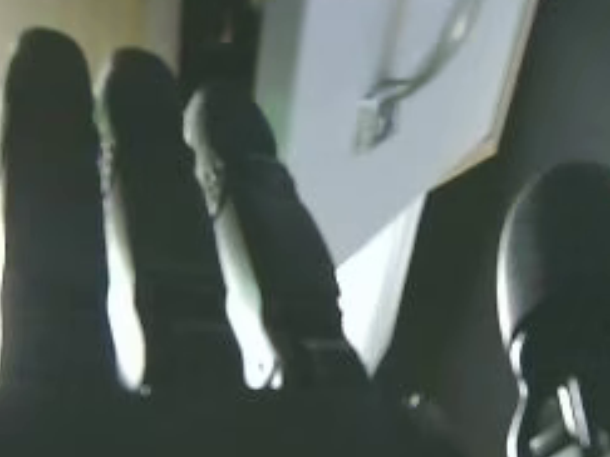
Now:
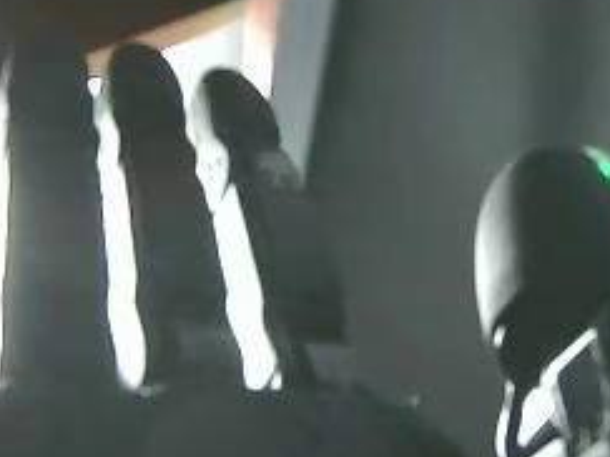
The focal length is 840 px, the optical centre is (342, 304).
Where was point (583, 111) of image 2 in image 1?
out of view
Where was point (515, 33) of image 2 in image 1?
out of view
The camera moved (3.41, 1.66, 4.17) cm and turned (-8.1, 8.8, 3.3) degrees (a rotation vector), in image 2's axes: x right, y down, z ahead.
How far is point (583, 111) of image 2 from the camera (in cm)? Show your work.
In image 1: out of view, so can't triangulate
Estimated depth ≈ 108.2 cm
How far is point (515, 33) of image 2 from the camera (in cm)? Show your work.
In image 1: out of view, so can't triangulate
Estimated depth ≈ 107.3 cm
